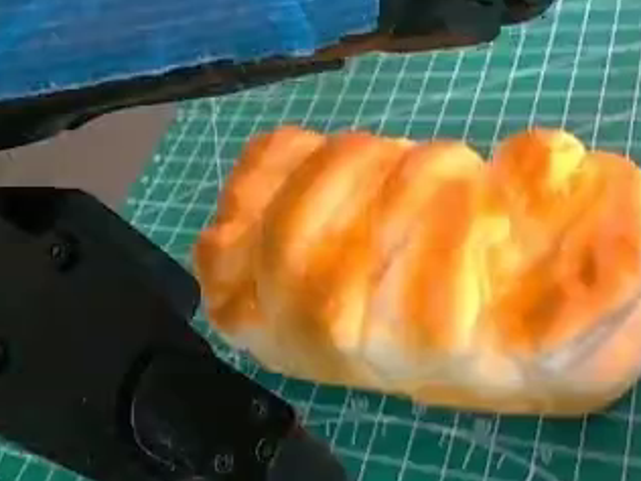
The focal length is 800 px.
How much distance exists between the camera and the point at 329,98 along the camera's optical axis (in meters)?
0.279

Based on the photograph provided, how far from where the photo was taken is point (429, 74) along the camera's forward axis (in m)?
0.267

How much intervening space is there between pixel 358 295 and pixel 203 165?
0.124 m

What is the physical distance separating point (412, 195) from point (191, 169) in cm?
12.4

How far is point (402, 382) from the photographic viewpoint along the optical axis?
179 millimetres

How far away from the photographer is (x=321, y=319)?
177 mm

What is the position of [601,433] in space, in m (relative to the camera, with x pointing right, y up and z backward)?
(0.063, -0.043, -0.177)

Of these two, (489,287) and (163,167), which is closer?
(489,287)

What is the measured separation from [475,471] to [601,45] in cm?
14.0

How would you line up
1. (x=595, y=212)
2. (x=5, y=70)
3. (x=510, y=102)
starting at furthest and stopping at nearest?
(x=510, y=102) > (x=595, y=212) > (x=5, y=70)

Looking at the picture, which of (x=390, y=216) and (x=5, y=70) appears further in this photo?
(x=390, y=216)

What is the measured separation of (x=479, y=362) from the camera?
165mm

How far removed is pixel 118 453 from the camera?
9.2 centimetres

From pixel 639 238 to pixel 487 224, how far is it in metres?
0.032

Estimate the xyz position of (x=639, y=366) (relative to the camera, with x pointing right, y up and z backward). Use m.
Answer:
(0.068, -0.027, -0.166)

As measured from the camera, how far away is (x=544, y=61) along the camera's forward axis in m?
0.249

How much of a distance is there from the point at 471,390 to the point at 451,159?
0.053 m

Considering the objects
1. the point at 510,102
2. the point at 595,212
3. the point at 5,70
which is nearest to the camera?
the point at 5,70

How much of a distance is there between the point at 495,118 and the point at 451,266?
91 mm

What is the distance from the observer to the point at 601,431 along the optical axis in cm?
17.7

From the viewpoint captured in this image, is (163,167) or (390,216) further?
(163,167)

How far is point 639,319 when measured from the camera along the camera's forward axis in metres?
0.159

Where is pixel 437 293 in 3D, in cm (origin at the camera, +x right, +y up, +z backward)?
(2.5, -1.1, -16.7)
